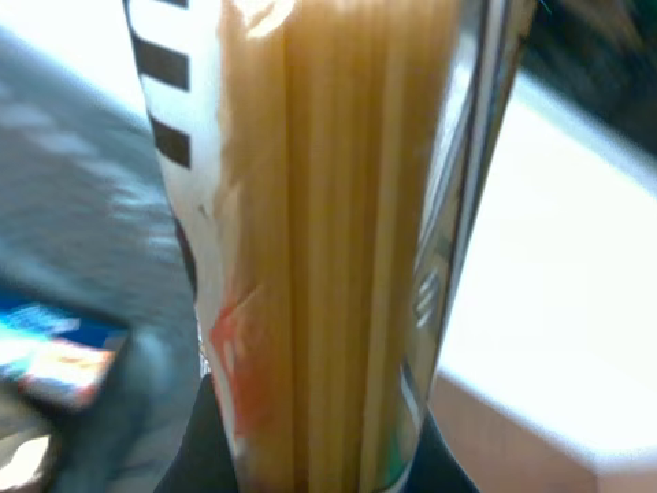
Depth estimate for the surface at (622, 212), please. ~41.3 centimeters
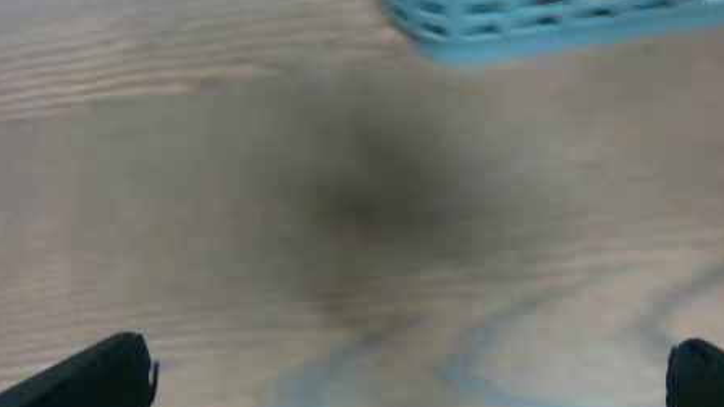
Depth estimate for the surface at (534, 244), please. ~31.1 centimeters
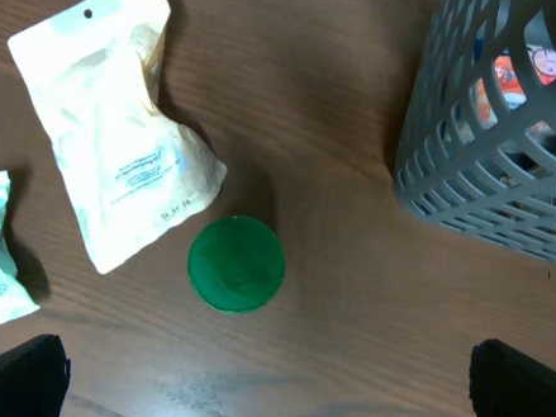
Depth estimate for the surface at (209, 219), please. ~36.1 centimeters
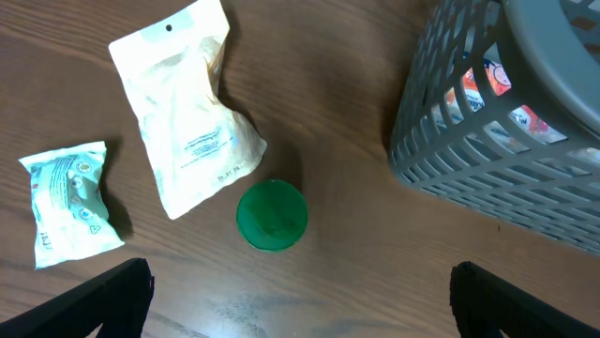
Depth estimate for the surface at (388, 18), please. ~44.0 centimeters
